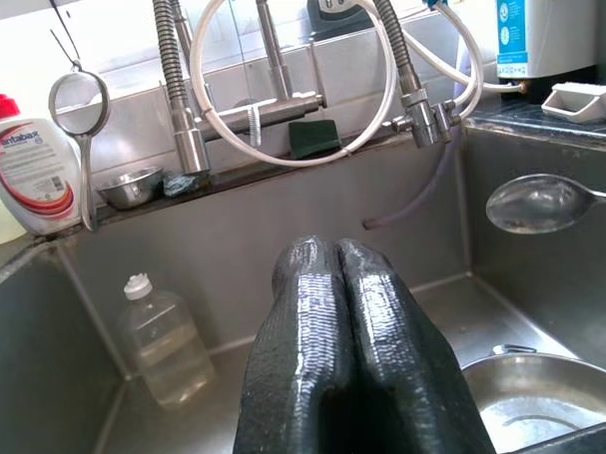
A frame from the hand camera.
How far is the bottle at pixel (162,341) from where the picture was taken? Use a full sentence.
=> Relative to the camera, the bottle at pixel (162,341) sits at a depth of 474 mm.
What is the distance between the camera and the point at (17,74)? Tell me briefly.
=> The depth of the point at (17,74) is 535 mm.
Could you estimate how far the point at (114,269) is from the camera? Use a full sentence.
=> Looking through the camera, the point at (114,269) is about 512 mm away.
Which is closer to where the photo was taken from, the point at (409,225) or the point at (83,437)? Use a full sentence.
=> Comparing how far the point at (409,225) and the point at (83,437) are from the camera, the nearer is the point at (83,437).
How far from the camera would you say the point at (186,422) is? Use a full sentence.
=> The distance from the camera to the point at (186,422) is 466 mm.
Is the point at (380,358) farther from the camera than the point at (419,41)? Answer yes or no.
=> no
